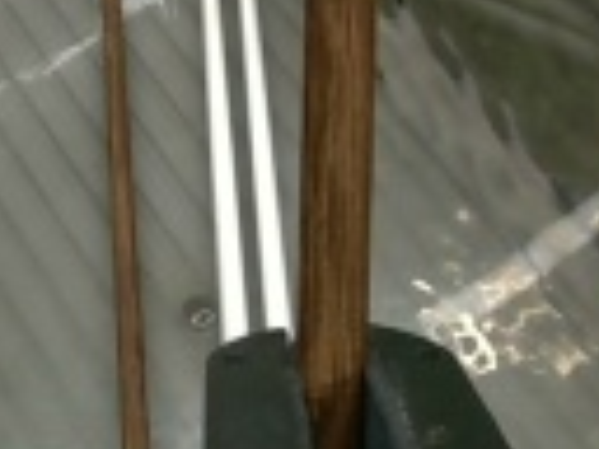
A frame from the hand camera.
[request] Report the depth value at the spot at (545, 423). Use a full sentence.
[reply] The distance between the lens and the spot at (545, 423) is 230 millimeters.
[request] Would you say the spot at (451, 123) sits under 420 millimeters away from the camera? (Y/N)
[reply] Y
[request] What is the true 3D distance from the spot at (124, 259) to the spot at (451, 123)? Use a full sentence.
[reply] From the spot at (124, 259) to the spot at (451, 123) it is 86 millimeters.
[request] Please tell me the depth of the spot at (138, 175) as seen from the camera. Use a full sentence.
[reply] Looking through the camera, the spot at (138, 175) is about 253 millimeters away.
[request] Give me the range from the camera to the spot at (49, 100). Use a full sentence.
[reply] The distance between the camera and the spot at (49, 100) comes out to 262 millimeters.
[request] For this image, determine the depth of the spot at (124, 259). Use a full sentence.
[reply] The spot at (124, 259) lies at roughly 238 millimeters from the camera.
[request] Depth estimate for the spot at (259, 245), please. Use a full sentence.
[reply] In this image, the depth of the spot at (259, 245) is roughly 241 millimeters.
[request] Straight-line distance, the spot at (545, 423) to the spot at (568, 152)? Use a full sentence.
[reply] Going straight from the spot at (545, 423) to the spot at (568, 152) covers 61 millimeters.
